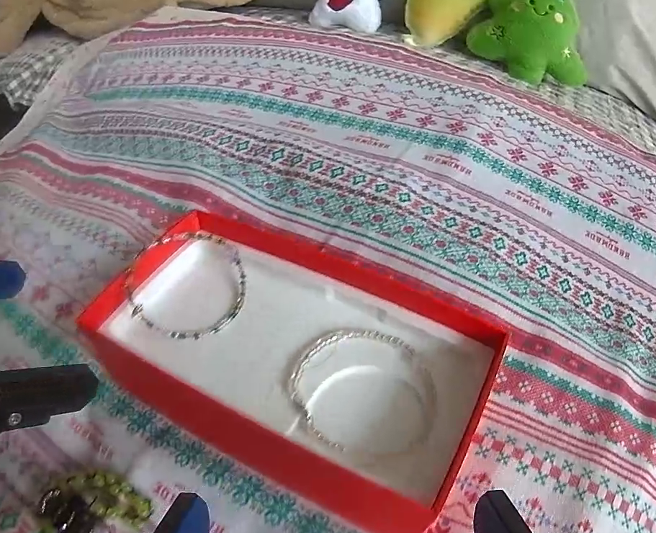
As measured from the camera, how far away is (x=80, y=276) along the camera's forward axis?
0.868 ft

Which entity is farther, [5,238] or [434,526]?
[5,238]

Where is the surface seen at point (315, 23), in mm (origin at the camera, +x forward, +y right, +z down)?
(620, -22, -385)

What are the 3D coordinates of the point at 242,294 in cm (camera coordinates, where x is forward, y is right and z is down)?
(22.1, -4.3, 1.3)

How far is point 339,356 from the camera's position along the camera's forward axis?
0.650ft

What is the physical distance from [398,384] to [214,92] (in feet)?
1.293

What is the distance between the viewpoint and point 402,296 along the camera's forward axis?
206mm

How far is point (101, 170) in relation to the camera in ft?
1.178

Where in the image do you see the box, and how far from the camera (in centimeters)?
[269, 446], 15.6 centimeters

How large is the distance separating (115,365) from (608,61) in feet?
2.369

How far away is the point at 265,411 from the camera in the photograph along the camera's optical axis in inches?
6.99

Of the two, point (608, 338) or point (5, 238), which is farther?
point (5, 238)

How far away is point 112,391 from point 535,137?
1.274 feet

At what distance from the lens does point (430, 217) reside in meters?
0.299

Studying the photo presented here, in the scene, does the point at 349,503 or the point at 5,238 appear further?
the point at 5,238

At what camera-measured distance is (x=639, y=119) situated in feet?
1.784

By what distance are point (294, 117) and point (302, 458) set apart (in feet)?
1.131

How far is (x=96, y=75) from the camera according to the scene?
570mm
